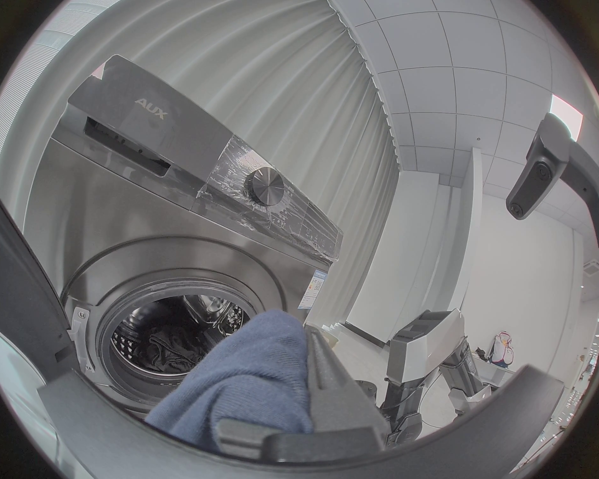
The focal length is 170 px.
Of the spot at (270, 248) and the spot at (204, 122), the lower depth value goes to the spot at (204, 122).
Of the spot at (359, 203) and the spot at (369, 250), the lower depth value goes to the spot at (359, 203).
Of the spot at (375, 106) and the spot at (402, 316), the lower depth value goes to the spot at (375, 106).
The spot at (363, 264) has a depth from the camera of 2.24 m.
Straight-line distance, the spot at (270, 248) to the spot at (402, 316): 2.58 m.
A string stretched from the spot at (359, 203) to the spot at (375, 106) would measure 1.18 m.
